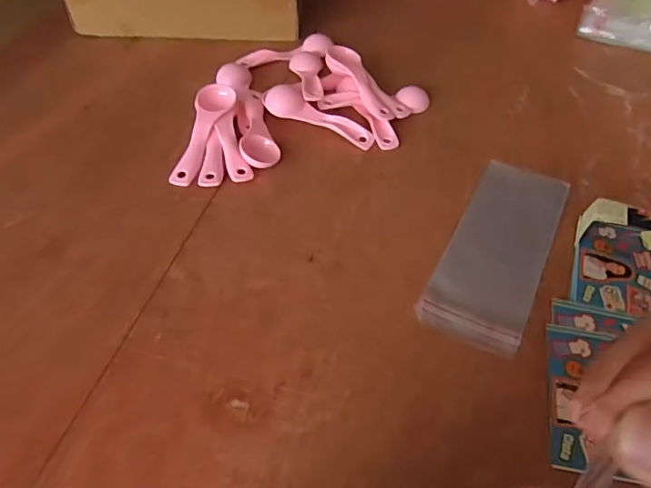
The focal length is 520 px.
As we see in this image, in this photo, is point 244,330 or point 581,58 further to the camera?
point 581,58

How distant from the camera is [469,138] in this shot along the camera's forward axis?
484mm

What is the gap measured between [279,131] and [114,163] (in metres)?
0.149

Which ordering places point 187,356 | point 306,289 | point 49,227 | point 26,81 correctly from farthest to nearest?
point 26,81
point 49,227
point 306,289
point 187,356

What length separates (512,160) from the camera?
464mm

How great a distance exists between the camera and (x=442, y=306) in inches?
14.10

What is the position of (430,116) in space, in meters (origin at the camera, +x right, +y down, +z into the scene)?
(0.104, -0.127, 0.506)

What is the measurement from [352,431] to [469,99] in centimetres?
36.2

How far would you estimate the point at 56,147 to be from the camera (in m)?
0.494

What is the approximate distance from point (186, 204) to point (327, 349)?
0.181 metres

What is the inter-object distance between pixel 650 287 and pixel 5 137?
1.865ft

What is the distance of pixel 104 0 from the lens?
59.6cm

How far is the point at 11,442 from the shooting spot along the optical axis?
0.309 m

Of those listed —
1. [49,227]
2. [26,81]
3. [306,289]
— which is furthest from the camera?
[26,81]

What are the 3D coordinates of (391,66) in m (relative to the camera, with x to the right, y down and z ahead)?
(0.072, -0.193, 0.561)

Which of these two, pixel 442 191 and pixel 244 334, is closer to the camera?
pixel 244 334

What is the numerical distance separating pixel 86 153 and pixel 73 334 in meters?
0.196

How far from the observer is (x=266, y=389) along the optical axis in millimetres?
325

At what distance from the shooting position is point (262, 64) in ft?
1.893

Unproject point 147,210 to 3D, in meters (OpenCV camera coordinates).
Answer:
(-0.145, -0.027, 0.432)

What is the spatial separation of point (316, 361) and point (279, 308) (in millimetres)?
51

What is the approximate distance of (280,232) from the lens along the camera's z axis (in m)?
0.413

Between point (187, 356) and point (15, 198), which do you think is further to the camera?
point (15, 198)
